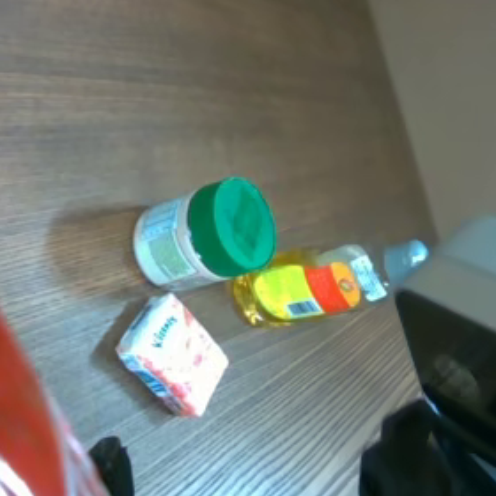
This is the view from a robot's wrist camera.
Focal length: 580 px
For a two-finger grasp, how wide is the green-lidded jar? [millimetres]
60 millimeters
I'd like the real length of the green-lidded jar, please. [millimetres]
100 millimeters
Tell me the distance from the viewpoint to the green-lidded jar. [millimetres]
368 millimeters
